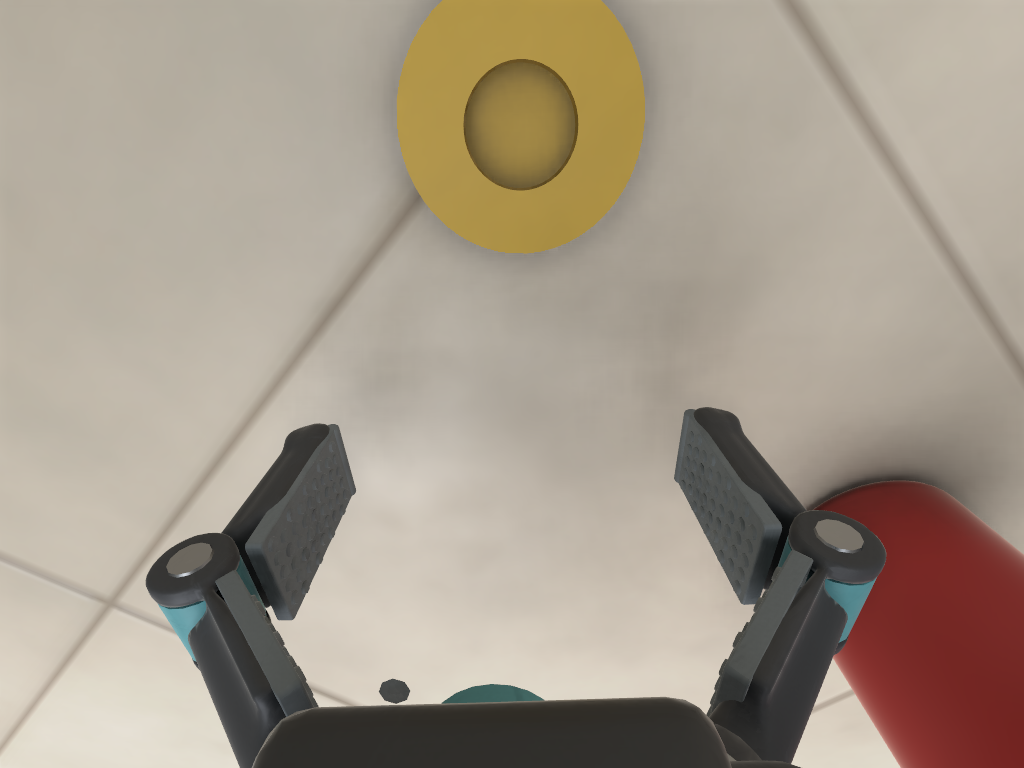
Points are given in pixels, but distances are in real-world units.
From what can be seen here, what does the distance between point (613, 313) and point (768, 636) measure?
0.102m

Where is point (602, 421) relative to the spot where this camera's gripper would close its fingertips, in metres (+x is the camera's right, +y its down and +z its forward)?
(0.034, -0.005, 0.037)

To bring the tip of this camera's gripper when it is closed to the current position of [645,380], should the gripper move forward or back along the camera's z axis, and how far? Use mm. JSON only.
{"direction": "forward", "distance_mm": 29}

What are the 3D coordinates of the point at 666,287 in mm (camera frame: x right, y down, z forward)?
(50, -31, 148)

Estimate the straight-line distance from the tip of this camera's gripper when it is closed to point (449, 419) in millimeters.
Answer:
44

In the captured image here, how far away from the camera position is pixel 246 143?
0.127 meters

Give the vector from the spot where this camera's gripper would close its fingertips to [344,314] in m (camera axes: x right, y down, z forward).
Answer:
(-0.055, -0.042, 0.016)

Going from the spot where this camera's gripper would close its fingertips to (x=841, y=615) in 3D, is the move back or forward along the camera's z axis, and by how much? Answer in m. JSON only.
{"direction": "back", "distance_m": 0.053}

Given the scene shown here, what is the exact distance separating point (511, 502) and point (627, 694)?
0.520 feet

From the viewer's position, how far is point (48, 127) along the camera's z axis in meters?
0.125

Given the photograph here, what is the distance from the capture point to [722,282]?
147mm

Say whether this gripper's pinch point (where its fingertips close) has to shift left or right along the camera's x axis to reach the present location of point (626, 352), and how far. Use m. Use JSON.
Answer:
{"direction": "right", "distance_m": 0.039}

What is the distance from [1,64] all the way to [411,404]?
139 millimetres

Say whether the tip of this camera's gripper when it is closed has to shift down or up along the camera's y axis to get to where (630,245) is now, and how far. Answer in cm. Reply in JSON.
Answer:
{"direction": "up", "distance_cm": 6.2}

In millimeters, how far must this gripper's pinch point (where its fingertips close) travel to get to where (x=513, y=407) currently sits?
36

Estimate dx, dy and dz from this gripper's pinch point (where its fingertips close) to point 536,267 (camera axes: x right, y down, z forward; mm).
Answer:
(8, -56, 10)

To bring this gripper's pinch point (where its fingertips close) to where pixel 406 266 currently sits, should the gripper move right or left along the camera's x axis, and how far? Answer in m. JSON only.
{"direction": "left", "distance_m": 0.033}

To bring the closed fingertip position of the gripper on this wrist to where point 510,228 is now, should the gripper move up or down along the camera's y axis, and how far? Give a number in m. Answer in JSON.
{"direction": "up", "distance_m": 0.061}

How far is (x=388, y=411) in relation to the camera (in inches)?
6.67

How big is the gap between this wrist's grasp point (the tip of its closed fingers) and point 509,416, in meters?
0.037
